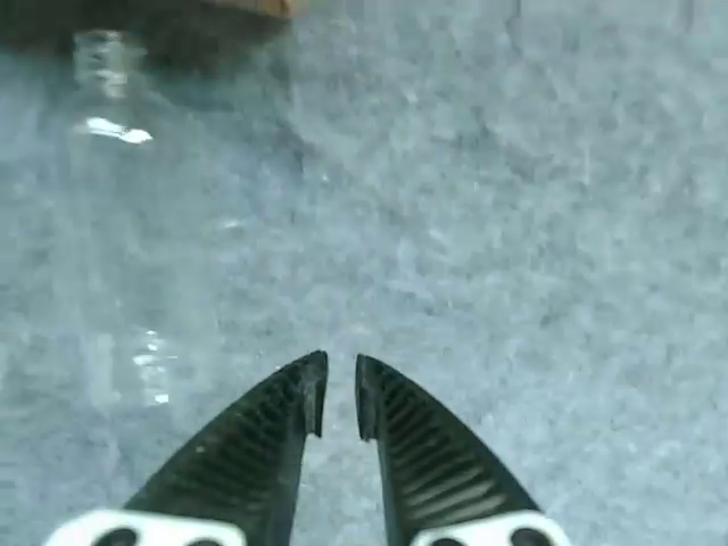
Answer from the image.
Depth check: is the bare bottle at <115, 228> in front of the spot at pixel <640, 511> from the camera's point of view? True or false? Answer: true
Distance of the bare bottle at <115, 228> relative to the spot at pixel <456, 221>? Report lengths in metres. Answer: 0.119 metres
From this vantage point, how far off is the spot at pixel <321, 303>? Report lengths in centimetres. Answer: 18.7 centimetres
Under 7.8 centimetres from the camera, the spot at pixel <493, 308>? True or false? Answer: false
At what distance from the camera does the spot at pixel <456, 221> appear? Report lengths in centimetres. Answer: 17.9 centimetres
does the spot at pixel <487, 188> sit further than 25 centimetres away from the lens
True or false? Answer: false
